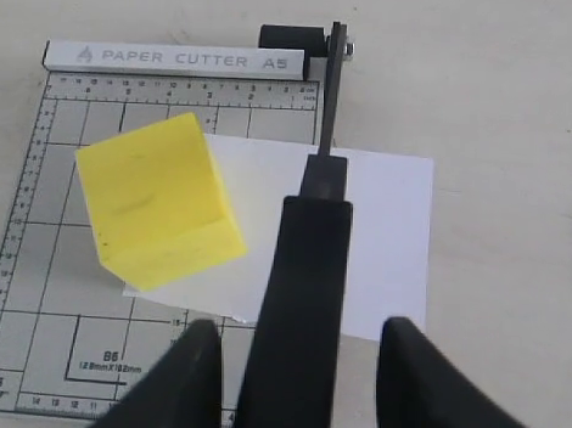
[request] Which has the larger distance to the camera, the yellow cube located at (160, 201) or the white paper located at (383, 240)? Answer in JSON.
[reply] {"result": "white paper"}
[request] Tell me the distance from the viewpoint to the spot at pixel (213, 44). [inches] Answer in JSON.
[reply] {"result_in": 16.6}
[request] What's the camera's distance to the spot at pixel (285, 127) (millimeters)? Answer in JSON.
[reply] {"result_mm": 351}
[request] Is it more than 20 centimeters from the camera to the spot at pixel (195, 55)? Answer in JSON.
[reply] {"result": true}
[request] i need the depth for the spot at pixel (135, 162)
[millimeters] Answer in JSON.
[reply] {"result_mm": 287}
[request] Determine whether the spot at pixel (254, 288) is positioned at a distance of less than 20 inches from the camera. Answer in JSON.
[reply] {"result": true}
